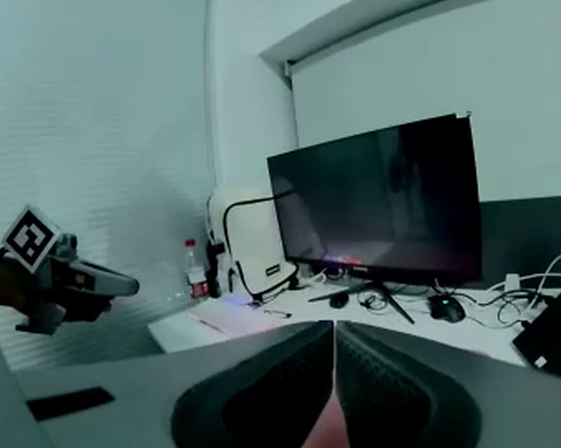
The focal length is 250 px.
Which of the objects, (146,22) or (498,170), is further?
(146,22)

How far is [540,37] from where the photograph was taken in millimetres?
376

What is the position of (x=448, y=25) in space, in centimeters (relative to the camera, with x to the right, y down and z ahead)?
(54.9, -68.5, 57.5)

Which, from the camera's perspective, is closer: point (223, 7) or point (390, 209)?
point (390, 209)

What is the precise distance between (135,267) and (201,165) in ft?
1.378

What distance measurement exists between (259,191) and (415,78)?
2.264 feet

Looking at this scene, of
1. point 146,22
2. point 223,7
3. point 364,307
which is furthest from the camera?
point 223,7

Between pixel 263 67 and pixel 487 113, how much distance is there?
0.994m

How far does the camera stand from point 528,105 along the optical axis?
46.9 cm

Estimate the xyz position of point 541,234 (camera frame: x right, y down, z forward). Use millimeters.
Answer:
(604, 43, 394)

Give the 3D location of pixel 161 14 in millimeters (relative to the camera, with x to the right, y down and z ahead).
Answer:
(-495, -772, 758)

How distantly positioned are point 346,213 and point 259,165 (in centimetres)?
56.2

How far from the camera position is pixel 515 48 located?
446mm

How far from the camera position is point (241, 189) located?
0.842m

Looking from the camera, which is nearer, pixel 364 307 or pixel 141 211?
pixel 364 307

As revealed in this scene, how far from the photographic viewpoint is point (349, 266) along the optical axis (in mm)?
686

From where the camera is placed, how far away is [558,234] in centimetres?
36.3

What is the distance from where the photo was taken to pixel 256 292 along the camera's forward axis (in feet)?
2.573

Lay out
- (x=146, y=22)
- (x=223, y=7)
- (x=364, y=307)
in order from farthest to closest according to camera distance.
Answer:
(x=223, y=7), (x=146, y=22), (x=364, y=307)

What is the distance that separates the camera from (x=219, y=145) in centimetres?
95.5

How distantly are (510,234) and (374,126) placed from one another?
0.623 m

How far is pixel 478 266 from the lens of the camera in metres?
0.425

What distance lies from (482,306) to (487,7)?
3.108 ft
